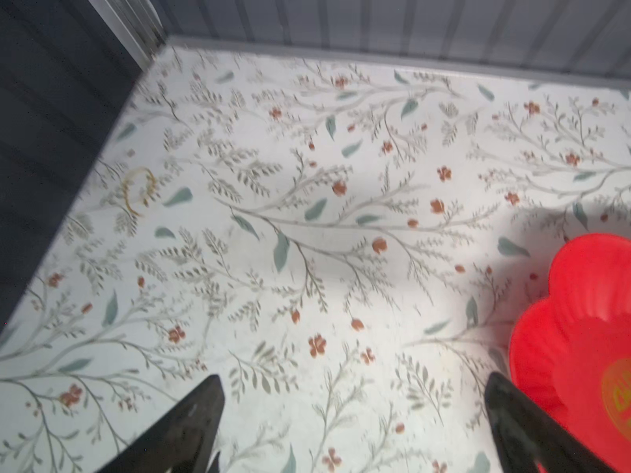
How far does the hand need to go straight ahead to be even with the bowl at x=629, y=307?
Around 0.122 m
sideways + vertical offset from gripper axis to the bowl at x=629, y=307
0.250 m right / 0.072 m down
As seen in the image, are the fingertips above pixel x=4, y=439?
Yes
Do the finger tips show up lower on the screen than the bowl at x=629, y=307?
Yes
